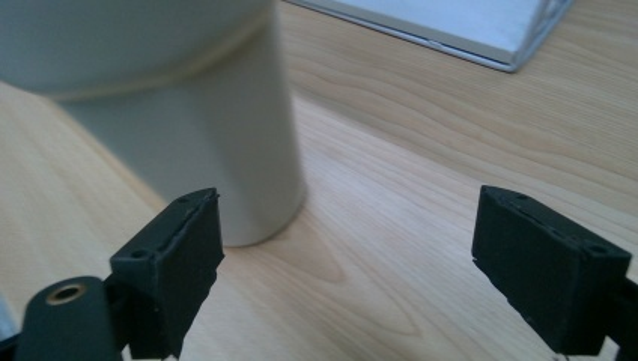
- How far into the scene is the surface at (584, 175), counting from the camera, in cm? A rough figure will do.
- 17 centimeters.
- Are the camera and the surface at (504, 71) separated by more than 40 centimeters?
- No.
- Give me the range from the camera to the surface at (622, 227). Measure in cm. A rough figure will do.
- 15 centimeters.
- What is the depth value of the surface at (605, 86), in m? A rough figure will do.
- 0.20 meters.
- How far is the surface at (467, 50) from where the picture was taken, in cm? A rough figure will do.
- 23 centimeters.
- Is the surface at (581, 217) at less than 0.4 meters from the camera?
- Yes.
